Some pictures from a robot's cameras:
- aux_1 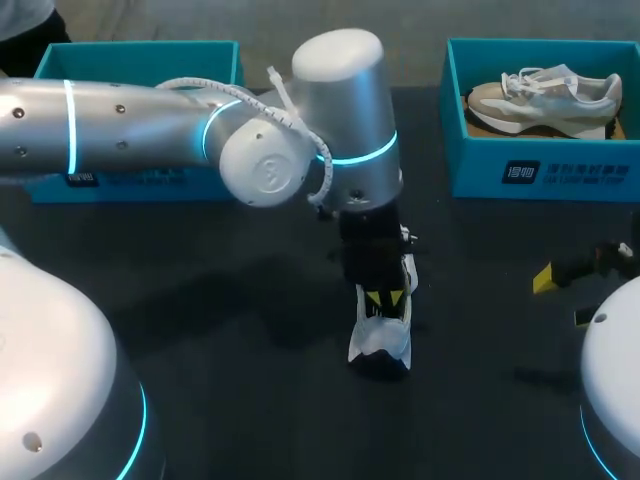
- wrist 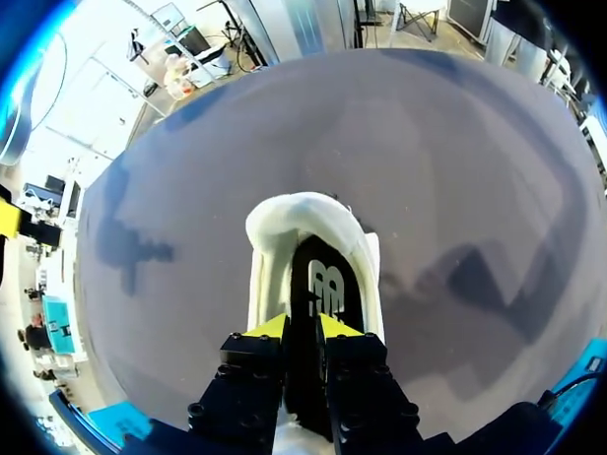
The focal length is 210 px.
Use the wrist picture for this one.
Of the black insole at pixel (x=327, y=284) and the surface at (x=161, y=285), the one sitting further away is the surface at (x=161, y=285).
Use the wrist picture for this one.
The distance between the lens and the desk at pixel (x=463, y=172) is 174 mm.
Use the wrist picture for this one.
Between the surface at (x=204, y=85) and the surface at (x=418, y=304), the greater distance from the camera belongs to the surface at (x=204, y=85).
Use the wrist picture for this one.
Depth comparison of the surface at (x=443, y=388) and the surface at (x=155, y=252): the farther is the surface at (x=155, y=252).
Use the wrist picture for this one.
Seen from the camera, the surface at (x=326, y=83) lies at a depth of 240 mm.
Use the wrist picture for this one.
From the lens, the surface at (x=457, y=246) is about 163 mm away.
